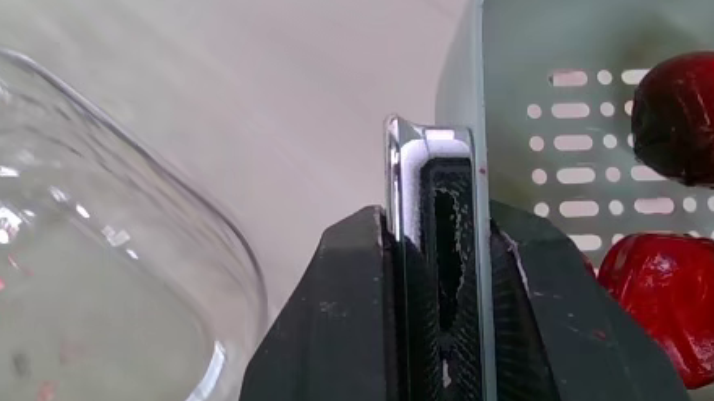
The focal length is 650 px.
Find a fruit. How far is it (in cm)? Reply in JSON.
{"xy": [705, 111], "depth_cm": 11.6}
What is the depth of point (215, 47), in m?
0.292
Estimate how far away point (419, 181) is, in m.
0.079
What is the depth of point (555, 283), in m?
0.069
